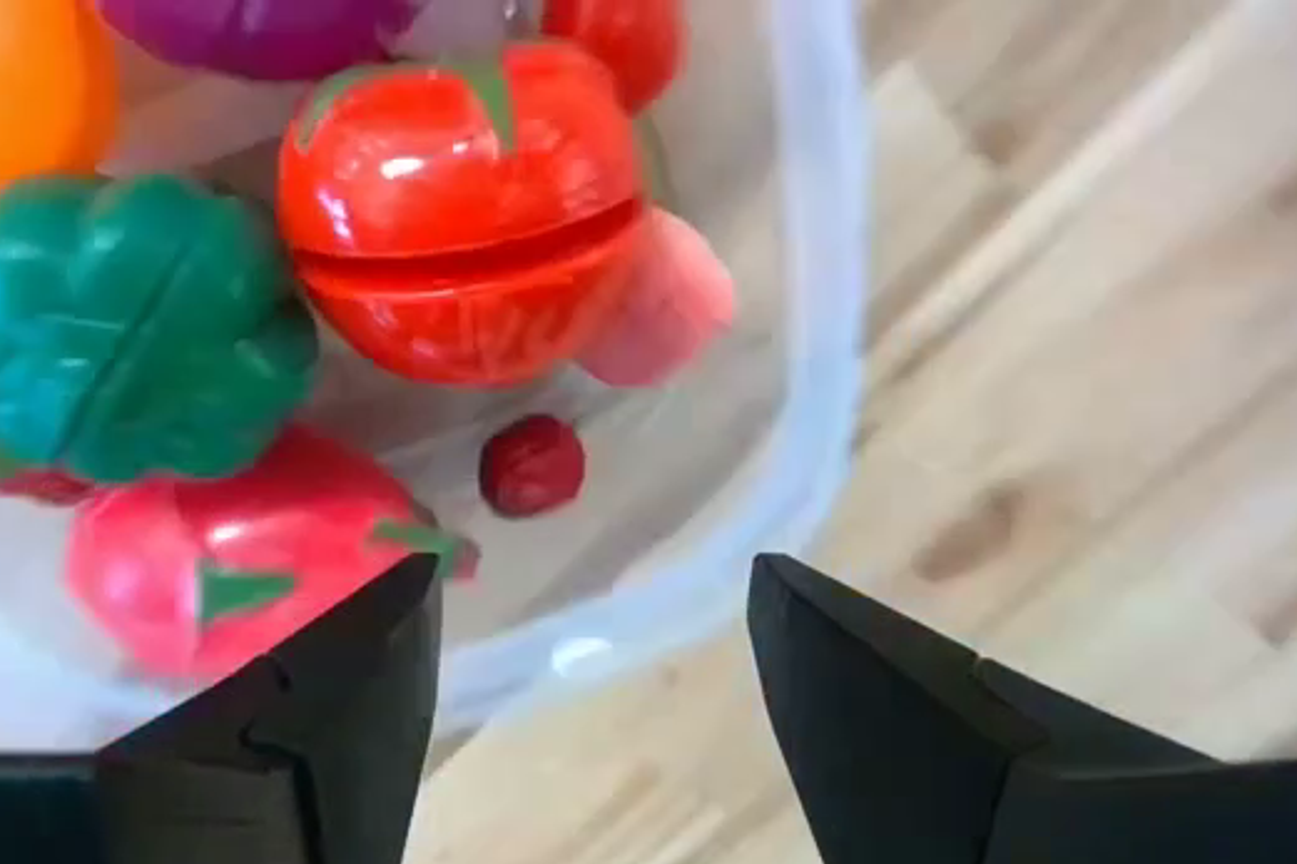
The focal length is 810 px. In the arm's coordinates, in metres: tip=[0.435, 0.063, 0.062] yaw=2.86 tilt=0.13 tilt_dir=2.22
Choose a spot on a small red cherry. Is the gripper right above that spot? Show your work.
Small red cherry: pixel (536, 459)
Going straight down, the gripper lands at: (558, 426)
Gap right in the image: about -0.005 m
Gap up in the image: about -0.005 m
Image right, in the arm's axes = (cos(yaw), sin(yaw)) = (cos(2.86), sin(2.86)) = (-0.961, 0.278)
Image up, in the arm's axes = (-sin(yaw), cos(yaw)) = (-0.278, -0.961)
Move = gap right * image right + gap up * image up = -0.005 * (-0.961, 0.278) + (-0.005) * (-0.278, -0.961) = (0.006, 0.003) m
Goal = tip + move = (0.435, 0.063) + (0.006, 0.003) = (0.441, 0.066) m
Distance to move = sqrt(0.006^2 + 0.003^2) = 0.007 m
Lined up (within 0.02 m)? 0.007 < 0.02, so yes
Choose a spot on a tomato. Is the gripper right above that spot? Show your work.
Tomato: pixel (459, 178)
Going straight down, the gripper lands at: (558, 426)
Gap right in the image: about -0.018 m
Gap up in the image: about 0.053 m
Image right, in the arm's axes = (cos(yaw), sin(yaw)) = (cos(2.86), sin(2.86)) = (-0.961, 0.278)
Image up, in the arm's axes = (-sin(yaw), cos(yaw)) = (-0.278, -0.961)
Move = gap right * image right + gap up * image up = -0.018 * (-0.961, 0.278) + 0.053 * (-0.278, -0.961) = (0.003, -0.056) m
Goal = tip + move = (0.435, 0.063) + (0.003, -0.056) = (0.438, 0.007) m
Distance to move = sqrt(0.003^2 + (-0.056)^2) = 0.056 m
Lined up (within 0.02 m)? 0.056 >= 0.02, so no
